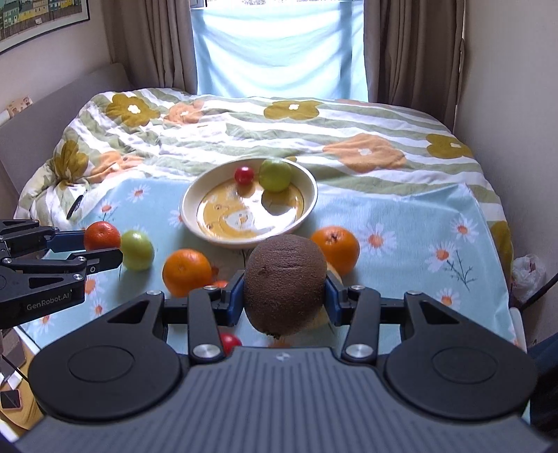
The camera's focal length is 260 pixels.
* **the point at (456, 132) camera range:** 45.5 inches
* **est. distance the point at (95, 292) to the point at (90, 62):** 67.2 inches
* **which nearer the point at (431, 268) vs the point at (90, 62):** the point at (431, 268)
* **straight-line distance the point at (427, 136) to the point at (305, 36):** 37.1 inches
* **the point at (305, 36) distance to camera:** 50.9 inches
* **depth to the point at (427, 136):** 37.1 inches
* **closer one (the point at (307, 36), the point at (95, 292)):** the point at (95, 292)
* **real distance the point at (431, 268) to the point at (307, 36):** 59.7 inches
